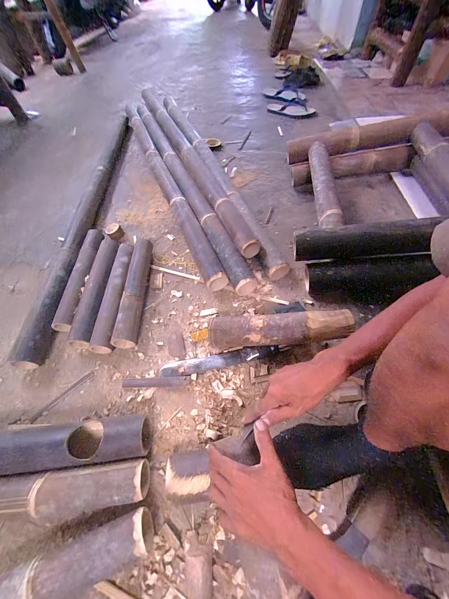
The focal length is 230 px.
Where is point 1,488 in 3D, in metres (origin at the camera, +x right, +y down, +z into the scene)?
(-0.400, 0.338, 0.418)

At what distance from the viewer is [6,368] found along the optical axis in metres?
0.601

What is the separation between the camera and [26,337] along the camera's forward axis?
58.7cm

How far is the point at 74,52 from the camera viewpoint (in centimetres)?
168.0

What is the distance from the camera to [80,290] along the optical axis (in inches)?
26.73

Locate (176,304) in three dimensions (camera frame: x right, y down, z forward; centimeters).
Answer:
(-14.2, 1.6, 69.8)

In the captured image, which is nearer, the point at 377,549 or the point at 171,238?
the point at 377,549

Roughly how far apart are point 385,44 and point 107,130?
1810mm

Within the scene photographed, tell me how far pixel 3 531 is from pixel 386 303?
959 mm

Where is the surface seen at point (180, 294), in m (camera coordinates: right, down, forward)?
(-0.134, -0.015, 0.717)

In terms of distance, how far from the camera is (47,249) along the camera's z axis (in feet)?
2.763

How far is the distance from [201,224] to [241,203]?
185 mm

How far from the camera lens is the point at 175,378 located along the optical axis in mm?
561

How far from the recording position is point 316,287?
26.10 inches

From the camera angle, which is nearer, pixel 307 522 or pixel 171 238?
pixel 307 522

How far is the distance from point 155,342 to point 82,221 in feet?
1.711

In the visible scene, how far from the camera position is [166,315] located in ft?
2.225

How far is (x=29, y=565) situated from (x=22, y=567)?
1.0 centimetres

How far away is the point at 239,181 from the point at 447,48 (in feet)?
4.709

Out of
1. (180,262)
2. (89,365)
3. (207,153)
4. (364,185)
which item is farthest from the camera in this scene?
(207,153)

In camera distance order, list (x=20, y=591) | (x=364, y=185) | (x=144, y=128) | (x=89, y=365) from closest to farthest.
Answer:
(x=20, y=591) < (x=89, y=365) < (x=364, y=185) < (x=144, y=128)

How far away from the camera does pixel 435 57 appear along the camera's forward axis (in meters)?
1.309

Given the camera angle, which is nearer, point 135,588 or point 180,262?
point 135,588
